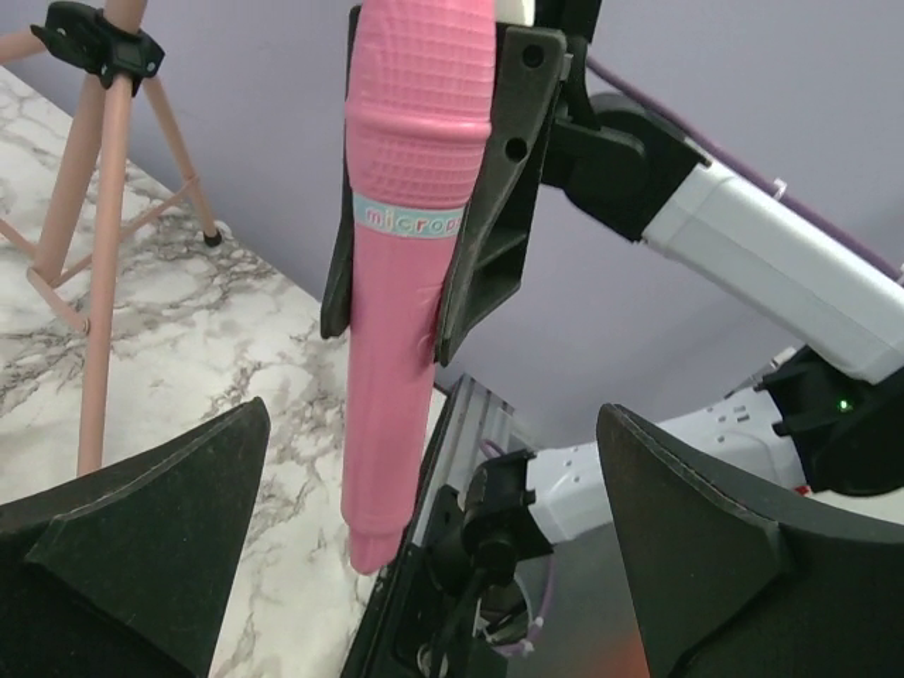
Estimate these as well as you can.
### Going 3.5cm along the direction the fingers point: short of the pink microphone near <421, 71> still? Return JSON.
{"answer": true}

### What lateral offset do the fingertips have to make up to be aligned with the pink microphone near <421, 71>? [centimeters] Return JSON. Count left as positive.
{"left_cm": 0.3}

